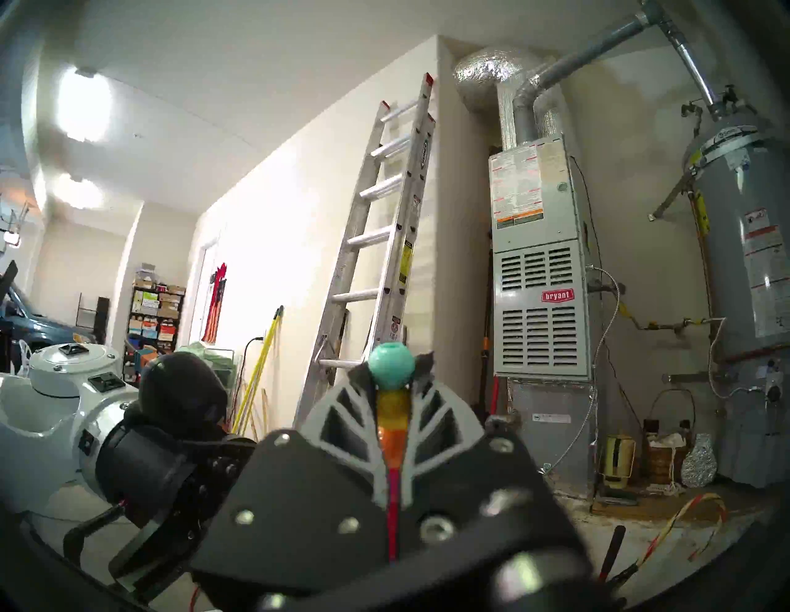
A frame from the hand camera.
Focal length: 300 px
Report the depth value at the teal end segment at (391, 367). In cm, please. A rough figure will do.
It's 10 centimeters away.
